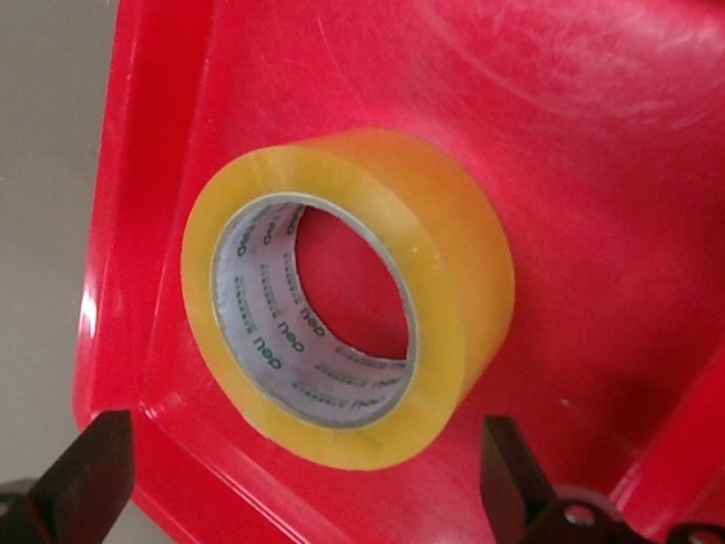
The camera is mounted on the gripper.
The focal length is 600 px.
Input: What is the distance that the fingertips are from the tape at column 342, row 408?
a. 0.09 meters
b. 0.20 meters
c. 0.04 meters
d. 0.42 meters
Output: c.
